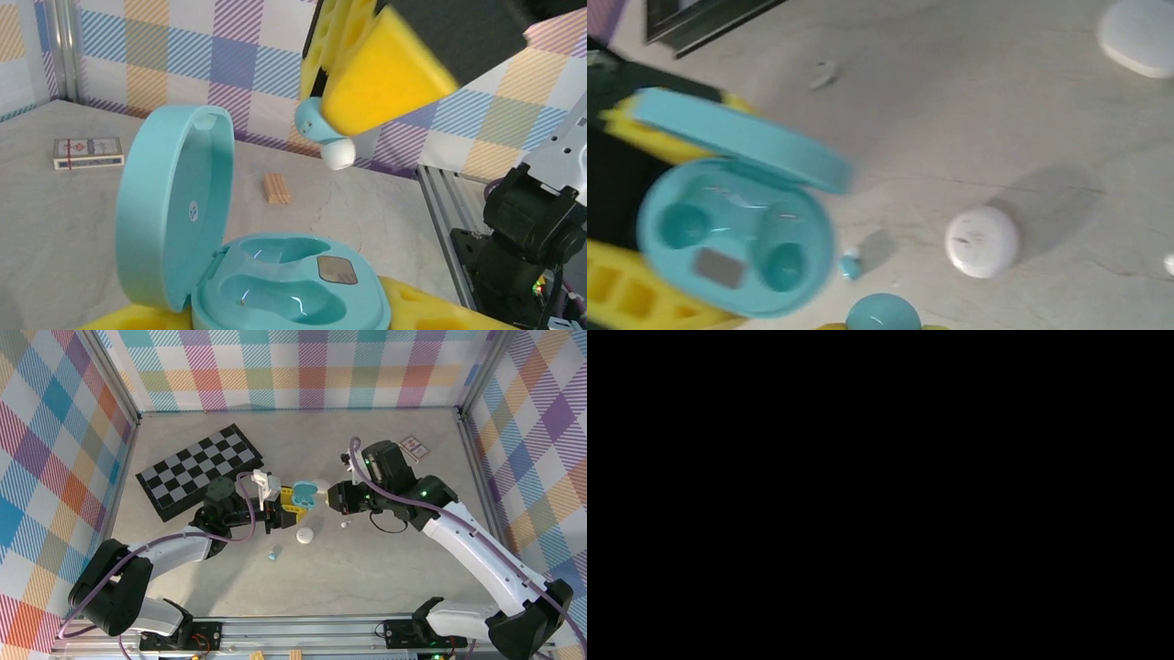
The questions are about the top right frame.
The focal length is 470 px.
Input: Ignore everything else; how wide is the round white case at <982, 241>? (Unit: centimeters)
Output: 4.9 centimeters.
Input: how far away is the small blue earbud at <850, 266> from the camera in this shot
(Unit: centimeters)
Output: 37.0 centimeters.
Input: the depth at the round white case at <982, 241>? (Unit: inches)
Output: 12.4 inches.
